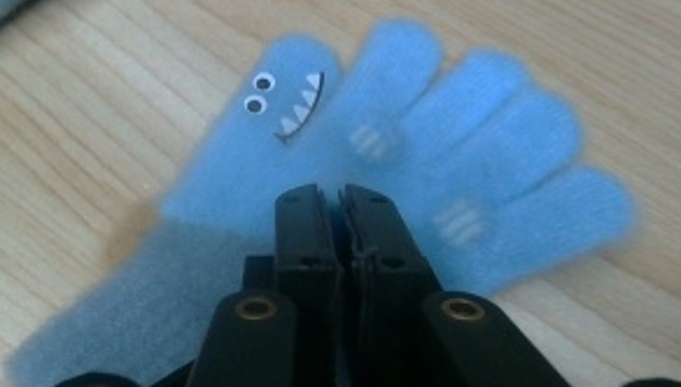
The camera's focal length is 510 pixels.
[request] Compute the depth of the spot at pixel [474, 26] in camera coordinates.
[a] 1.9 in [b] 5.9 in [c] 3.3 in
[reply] [b]
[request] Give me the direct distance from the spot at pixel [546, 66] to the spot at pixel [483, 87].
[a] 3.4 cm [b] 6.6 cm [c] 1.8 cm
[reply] [a]
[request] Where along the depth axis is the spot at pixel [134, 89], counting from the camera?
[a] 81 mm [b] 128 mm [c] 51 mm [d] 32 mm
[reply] [b]
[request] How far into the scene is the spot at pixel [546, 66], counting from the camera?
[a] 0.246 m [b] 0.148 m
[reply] [b]
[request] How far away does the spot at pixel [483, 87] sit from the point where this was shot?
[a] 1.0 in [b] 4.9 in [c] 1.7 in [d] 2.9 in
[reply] [b]
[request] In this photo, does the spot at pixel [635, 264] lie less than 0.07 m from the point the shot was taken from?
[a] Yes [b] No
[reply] [b]
